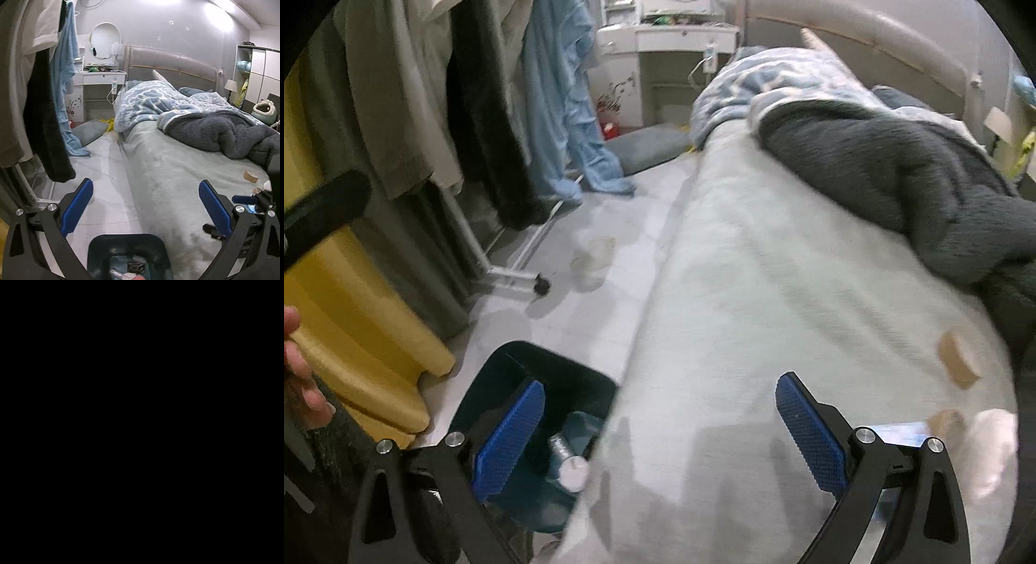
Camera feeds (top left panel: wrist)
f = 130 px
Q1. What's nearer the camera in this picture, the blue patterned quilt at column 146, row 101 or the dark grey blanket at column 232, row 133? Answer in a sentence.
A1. The blue patterned quilt at column 146, row 101 and the dark grey blanket at column 232, row 133 differ in depth, and the closer of them is the dark grey blanket.

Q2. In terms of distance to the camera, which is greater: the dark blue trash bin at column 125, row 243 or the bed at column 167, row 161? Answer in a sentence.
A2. Between the bed at column 167, row 161 and the dark blue trash bin at column 125, row 243, the one that lies farther from the camera is the bed.

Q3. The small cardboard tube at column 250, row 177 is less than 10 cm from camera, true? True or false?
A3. False.

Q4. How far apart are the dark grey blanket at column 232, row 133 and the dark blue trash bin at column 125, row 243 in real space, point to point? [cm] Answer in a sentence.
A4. A string stretched from the dark grey blanket at column 232, row 133 to the dark blue trash bin at column 125, row 243 would measure 54.2 cm.

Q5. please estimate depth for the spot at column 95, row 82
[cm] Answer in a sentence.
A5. The camera sees the spot at column 95, row 82 at a depth of 131.6 cm.

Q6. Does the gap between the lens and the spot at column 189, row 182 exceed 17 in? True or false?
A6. False.

